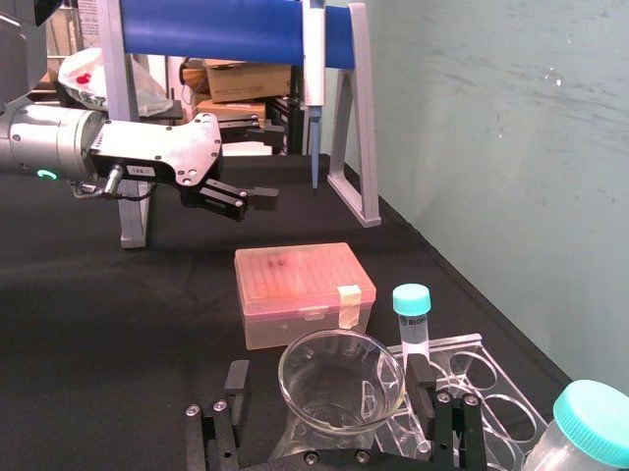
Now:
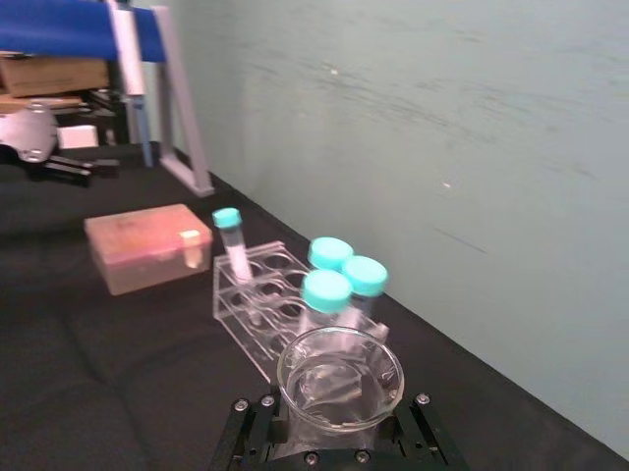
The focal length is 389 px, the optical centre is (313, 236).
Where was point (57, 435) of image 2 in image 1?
out of view
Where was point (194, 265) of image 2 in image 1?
[347, 327]
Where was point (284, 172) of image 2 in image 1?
[463, 200]
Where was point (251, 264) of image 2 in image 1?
[432, 365]
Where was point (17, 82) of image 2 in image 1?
[218, 89]
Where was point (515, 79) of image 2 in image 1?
out of view
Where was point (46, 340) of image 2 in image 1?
[167, 398]
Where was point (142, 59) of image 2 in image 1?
[327, 65]
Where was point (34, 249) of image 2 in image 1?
[186, 269]
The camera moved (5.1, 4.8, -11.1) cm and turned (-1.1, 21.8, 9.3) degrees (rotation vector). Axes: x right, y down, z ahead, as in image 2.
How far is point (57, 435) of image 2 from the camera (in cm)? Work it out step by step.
Same point in image 1: out of view, so can't triangulate
Estimated depth: about 27.7 cm
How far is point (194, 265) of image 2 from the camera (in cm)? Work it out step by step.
Same point in image 1: (347, 327)
Lens distortion: small
Corrected for the turn = (347, 327) rotated by (1.1, -21.8, -9.3) degrees = (211, 327)
Parallax in y = 327 - 265 = 62 px
Pixels from centre = 327 - 236 = 91 px
Depth = (focal length * move down - pixels from centre * move ahead) / parallax = (389 * 4.8 - 91 * (-11.1)) / 62 = (1867.2 - (-1010.1)) / 62 = 2877.3 / 62 = 46.4 cm
